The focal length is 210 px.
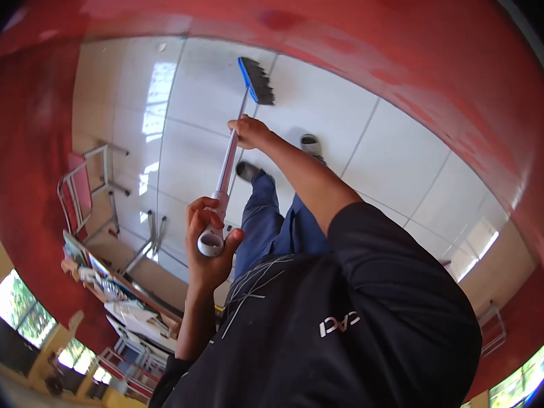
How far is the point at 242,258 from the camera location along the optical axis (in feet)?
2.026

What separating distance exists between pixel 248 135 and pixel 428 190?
1257 mm

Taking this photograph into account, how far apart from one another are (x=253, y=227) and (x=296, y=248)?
0.869 feet

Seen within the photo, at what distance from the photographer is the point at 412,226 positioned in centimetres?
121.5

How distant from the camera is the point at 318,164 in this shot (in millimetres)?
349

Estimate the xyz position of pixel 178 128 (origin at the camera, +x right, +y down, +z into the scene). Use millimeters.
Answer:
(-612, -503, 1218)

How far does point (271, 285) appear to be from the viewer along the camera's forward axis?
0.976 feet

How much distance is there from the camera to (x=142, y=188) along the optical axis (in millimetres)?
3554

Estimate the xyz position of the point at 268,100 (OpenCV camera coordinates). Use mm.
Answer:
(-20, -576, 1057)

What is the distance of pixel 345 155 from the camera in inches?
44.02

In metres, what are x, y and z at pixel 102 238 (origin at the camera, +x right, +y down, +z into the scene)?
(-1.911, 0.382, 1.759)

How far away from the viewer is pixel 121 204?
65.19 inches

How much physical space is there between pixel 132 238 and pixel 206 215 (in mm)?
2058

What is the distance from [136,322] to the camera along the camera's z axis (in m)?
1.080

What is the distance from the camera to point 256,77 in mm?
991
